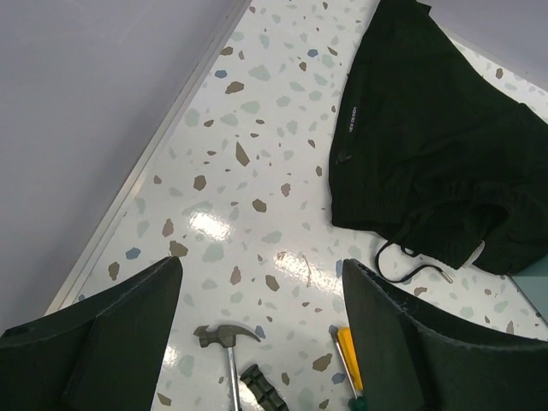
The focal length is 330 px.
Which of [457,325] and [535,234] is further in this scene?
[535,234]

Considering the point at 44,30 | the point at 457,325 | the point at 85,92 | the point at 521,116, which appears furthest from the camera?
the point at 521,116

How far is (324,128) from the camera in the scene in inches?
17.34

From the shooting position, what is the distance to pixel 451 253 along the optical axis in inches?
14.82

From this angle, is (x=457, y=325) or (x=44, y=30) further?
(x=44, y=30)

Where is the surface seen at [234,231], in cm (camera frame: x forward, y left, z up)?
(39.2, 5.3, -2.7)

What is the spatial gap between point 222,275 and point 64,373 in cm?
31.8

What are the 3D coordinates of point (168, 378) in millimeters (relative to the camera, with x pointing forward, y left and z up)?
(349, 117, -180)

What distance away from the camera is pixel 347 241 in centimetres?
41.5

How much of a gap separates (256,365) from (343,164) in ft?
0.82

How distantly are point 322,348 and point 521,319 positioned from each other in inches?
10.92

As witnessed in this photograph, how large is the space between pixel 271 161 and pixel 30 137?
25.0 centimetres

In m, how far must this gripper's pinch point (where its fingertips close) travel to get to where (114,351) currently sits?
0.07

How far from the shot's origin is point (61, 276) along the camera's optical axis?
1.173 ft

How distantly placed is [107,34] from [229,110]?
0.595 ft

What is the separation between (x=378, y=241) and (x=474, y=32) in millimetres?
378

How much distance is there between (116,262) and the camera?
363 millimetres

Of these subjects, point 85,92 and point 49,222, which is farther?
point 49,222

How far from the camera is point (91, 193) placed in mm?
342

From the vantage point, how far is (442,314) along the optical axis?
0.09 metres

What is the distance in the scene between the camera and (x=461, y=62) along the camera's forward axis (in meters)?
0.48

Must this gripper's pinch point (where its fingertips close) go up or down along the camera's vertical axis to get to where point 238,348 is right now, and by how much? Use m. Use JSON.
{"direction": "down", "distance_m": 0.130}

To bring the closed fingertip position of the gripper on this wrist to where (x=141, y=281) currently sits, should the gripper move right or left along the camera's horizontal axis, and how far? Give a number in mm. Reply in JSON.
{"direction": "left", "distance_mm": 37}

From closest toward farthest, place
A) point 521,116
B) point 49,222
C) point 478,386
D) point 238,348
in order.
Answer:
1. point 478,386
2. point 49,222
3. point 238,348
4. point 521,116

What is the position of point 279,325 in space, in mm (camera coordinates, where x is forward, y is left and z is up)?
(380, 0, -134)

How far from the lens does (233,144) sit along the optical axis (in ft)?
1.36

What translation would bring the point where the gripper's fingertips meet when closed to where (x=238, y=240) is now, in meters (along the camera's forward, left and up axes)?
(0.243, 0.040, -0.013)
